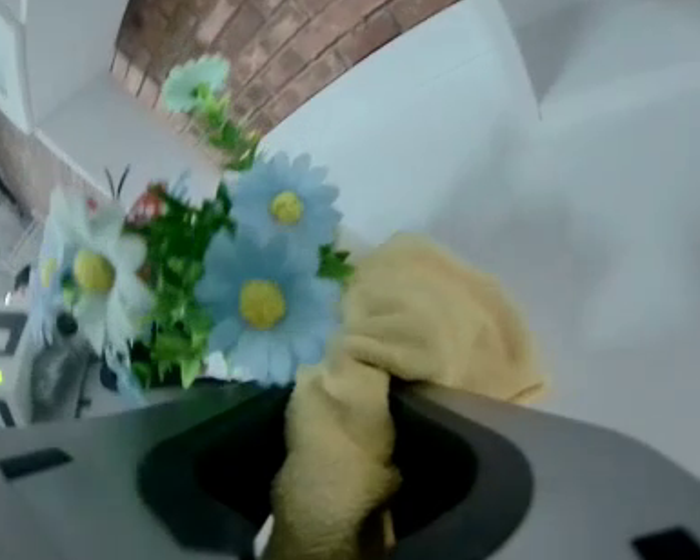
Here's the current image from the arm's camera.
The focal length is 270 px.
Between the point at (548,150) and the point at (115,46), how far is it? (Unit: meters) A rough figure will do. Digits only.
0.95

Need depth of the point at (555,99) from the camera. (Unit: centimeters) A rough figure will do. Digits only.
17

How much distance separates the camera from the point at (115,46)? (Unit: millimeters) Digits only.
417

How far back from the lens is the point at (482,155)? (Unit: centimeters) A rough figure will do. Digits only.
21

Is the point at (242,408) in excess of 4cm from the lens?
Yes.

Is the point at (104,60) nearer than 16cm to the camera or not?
No.

